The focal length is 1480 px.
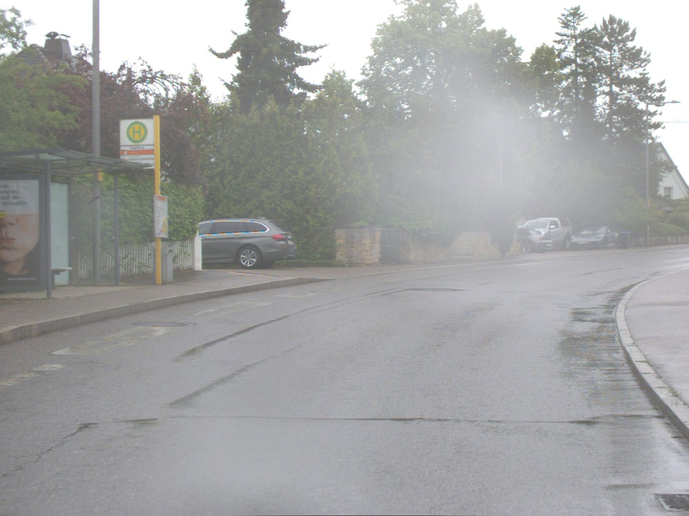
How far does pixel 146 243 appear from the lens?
32.4 meters

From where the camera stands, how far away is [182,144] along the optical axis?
3431 cm

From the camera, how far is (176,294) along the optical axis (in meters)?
25.0

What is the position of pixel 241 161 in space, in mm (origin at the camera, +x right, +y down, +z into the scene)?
(-3396, -3187, 48760)

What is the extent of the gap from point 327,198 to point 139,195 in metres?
16.6

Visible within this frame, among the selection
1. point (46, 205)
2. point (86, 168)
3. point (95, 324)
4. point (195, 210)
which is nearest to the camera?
point (95, 324)

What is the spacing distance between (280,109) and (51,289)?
919 inches

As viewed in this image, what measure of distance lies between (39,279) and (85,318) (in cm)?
393

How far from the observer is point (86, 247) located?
96.5 ft

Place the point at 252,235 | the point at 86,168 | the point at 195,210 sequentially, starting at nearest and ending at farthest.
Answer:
the point at 86,168 → the point at 195,210 → the point at 252,235

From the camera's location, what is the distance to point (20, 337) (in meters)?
18.1

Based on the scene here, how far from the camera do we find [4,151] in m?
24.4

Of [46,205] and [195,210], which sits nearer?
[46,205]

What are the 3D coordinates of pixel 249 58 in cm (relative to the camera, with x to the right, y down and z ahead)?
(-355, -746, 5539)

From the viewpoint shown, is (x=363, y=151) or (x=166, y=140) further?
(x=363, y=151)

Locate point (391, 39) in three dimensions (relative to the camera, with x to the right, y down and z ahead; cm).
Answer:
(178, -817, 5548)

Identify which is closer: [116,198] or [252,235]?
[116,198]

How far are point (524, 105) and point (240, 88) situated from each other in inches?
411

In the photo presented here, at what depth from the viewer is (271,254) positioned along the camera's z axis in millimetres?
41940

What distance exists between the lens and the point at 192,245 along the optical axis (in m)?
34.9

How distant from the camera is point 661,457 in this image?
9912 millimetres

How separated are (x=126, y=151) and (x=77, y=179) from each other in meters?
3.21

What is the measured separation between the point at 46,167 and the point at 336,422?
1642cm
